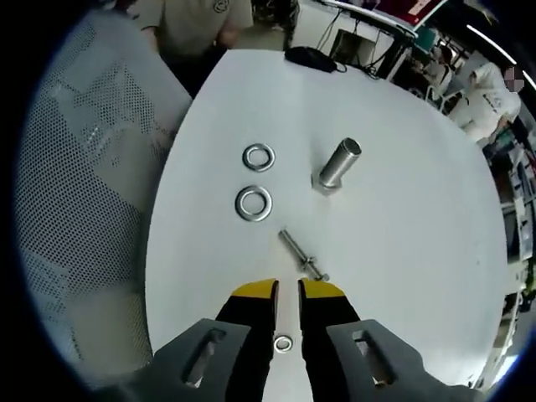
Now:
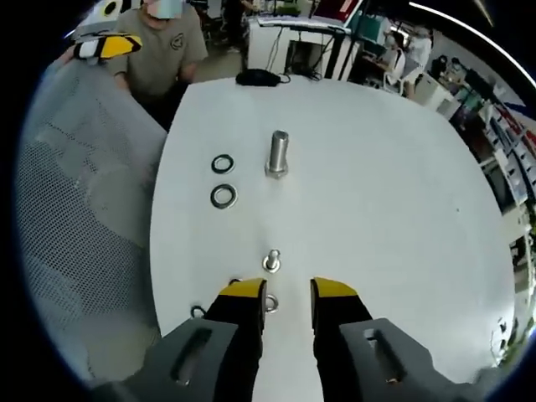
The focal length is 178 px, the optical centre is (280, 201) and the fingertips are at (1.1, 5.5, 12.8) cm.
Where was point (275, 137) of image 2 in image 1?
[342, 148]
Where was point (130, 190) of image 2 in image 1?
[140, 151]
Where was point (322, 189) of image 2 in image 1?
[372, 219]
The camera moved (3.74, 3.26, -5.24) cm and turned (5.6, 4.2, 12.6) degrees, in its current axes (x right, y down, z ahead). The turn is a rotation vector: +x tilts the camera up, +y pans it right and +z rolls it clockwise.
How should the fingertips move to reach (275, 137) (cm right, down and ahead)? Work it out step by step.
In image 1: (342, 148)
Lens distortion: too large to triangulate
Depth by eye ≈ 19.0 cm
Right of the camera ≈ -0.6 cm
Down from the camera ≈ -7.1 cm
From the fingertips = (right, down, depth) − fingertips = (-0.6, -7.1, 19.0) − (1.1, 5.5, 12.8) = (-1.7, -12.6, 6.2) cm
Between the fingers? no
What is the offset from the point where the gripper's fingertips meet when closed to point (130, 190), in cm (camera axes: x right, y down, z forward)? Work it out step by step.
In image 1: (140, 151)
Lens distortion: too large to triangulate
Depth by eye ≈ 19.6 cm
Right of the camera ≈ -22.7 cm
Down from the camera ≈ -1.7 cm
From the fingertips = (right, down, depth) − fingertips = (-22.7, -1.7, 19.6) − (1.1, 5.5, 12.8) = (-23.8, -7.2, 6.8) cm
Between the fingers? no
